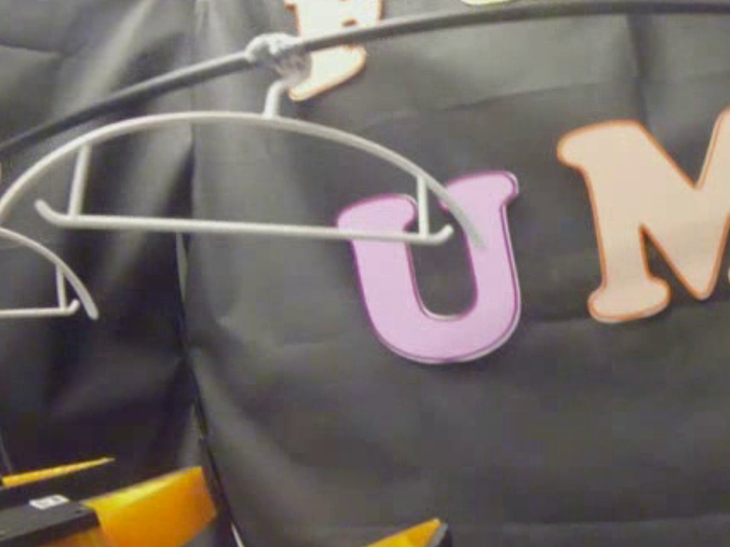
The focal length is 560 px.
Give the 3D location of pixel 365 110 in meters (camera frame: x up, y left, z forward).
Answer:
(0.297, 0.016, 0.868)

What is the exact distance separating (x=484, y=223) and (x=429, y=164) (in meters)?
0.136

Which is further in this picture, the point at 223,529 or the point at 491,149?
the point at 223,529

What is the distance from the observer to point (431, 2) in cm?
85.8

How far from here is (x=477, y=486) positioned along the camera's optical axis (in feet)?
2.407

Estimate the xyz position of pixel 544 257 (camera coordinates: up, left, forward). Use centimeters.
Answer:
(2.6, -23.8, 70.1)

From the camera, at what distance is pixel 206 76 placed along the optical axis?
438 mm

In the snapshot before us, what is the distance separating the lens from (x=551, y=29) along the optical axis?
0.737 meters

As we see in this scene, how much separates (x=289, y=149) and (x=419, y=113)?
24.6 centimetres

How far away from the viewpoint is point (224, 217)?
0.940 meters

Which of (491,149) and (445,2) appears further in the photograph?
(445,2)

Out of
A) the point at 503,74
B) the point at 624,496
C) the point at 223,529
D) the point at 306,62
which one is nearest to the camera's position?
the point at 306,62

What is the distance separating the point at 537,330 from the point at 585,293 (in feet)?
0.291

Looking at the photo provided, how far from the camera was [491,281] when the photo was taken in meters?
0.737

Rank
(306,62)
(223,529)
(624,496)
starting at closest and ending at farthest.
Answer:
1. (306,62)
2. (624,496)
3. (223,529)

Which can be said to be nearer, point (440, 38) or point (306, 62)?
point (306, 62)

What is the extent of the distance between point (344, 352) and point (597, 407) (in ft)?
1.275

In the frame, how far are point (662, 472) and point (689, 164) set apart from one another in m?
0.484

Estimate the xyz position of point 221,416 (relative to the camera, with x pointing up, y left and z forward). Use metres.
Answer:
(-0.267, 0.270, 0.919)

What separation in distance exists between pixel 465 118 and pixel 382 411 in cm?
50.6

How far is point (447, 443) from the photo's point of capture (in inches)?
29.90

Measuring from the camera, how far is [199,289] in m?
0.945

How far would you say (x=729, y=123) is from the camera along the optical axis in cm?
58.4
